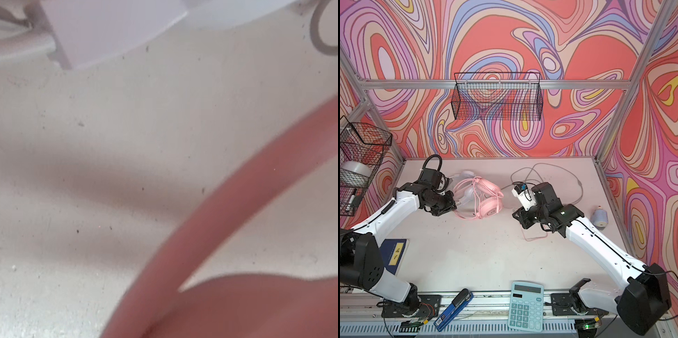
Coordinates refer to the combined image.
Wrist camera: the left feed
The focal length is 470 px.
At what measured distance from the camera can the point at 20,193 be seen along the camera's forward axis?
17.7 centimetres

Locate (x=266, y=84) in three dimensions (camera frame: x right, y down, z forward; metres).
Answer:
(0.044, -0.037, 0.239)

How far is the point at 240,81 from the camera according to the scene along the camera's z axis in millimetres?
230

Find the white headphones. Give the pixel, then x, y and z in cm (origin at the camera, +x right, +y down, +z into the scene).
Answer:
(133, 7), at (-1.1, -4.0, 12.9)

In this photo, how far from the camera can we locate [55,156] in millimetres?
183

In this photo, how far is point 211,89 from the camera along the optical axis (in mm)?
221

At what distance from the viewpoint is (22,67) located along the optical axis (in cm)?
17.0

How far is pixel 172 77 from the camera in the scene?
208 mm

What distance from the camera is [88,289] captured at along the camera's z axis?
203mm

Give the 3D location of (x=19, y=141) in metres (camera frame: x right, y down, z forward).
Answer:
(-0.058, -0.010, 0.174)

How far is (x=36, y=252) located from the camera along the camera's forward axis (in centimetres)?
18.5
